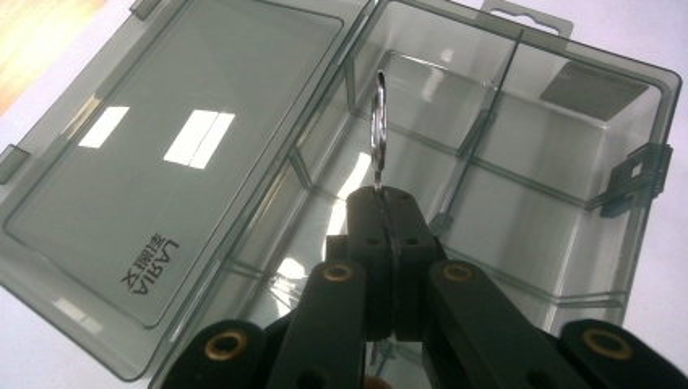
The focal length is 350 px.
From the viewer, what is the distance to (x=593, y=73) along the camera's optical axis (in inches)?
6.10

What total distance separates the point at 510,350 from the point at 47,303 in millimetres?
201

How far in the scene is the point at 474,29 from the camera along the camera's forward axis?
0.163m

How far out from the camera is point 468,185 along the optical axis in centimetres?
17.3

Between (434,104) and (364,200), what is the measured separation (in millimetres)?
102

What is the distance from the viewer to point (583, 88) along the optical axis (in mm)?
164

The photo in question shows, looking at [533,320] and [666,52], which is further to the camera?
[666,52]

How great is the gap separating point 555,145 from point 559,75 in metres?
0.034

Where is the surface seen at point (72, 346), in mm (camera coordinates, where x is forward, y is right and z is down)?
(158, -123, 68)

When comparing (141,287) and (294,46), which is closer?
(141,287)

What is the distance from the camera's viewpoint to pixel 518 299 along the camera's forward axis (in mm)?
157

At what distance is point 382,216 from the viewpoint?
3.74 inches

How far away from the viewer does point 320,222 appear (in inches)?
6.70

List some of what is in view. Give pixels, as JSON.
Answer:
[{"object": "thin metal ring", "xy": [378, 122]}]

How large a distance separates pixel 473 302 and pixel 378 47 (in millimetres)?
170

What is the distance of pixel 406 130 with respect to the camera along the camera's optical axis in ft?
0.602

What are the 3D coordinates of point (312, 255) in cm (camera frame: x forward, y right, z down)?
(16.6, -1.5, 2.8)
